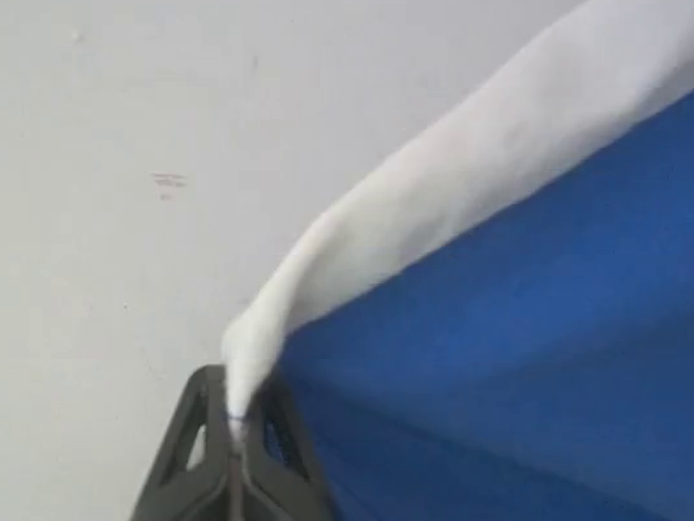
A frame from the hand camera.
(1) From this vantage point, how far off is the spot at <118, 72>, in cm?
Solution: about 31.9 centimetres
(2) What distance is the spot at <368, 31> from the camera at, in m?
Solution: about 0.379 metres
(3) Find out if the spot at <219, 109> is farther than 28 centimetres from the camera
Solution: yes
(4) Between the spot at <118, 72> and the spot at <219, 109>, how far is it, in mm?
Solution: about 57 millimetres
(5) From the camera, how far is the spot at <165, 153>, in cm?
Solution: about 33.5 centimetres
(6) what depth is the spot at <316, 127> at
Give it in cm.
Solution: about 37.4 centimetres
